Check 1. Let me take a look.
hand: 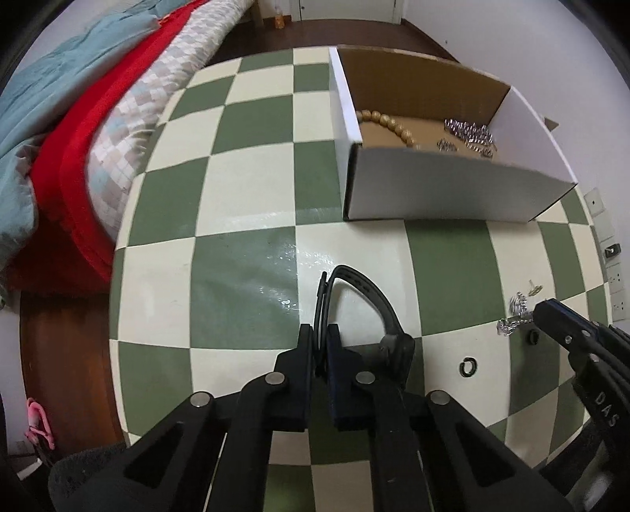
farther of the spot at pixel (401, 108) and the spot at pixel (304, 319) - the spot at pixel (401, 108)
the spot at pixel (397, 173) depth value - 0.109 meters
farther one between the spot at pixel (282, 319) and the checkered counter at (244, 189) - the checkered counter at (244, 189)
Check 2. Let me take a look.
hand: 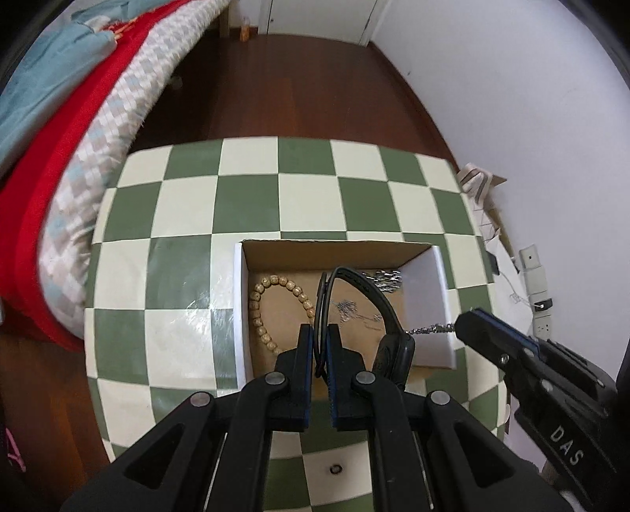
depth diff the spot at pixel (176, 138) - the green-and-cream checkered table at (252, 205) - 0.488 meters
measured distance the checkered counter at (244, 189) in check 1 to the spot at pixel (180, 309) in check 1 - 0.097 meters
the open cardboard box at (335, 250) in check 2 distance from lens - 0.202 meters
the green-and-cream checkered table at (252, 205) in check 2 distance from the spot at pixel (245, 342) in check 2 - 0.151 meters
